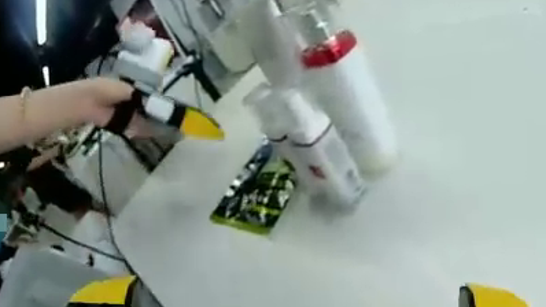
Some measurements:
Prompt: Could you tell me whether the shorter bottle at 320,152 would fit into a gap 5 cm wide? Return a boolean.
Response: true

